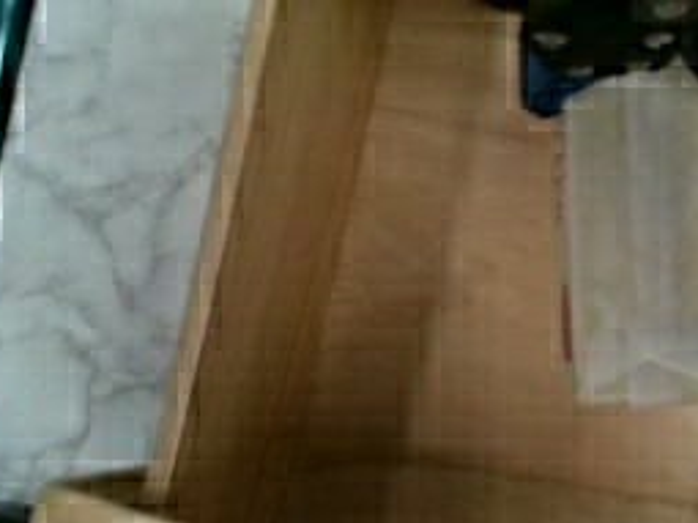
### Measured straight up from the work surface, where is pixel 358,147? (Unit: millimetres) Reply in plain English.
It's 34mm up.

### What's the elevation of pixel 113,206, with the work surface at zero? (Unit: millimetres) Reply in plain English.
Its height is 0mm.

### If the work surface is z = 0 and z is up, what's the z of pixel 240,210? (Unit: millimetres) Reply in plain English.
Its height is 107mm.

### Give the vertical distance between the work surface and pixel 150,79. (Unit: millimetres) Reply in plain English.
Its height is 0mm.

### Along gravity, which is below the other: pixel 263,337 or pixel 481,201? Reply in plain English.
Pixel 481,201 is lower.

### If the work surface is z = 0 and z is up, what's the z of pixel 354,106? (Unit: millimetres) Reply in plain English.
Its height is 45mm.

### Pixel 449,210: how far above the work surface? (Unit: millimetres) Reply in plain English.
It's 28mm up.

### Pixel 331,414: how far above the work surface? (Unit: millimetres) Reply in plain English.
Its height is 30mm.

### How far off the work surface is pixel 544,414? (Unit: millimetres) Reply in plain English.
Its height is 27mm.

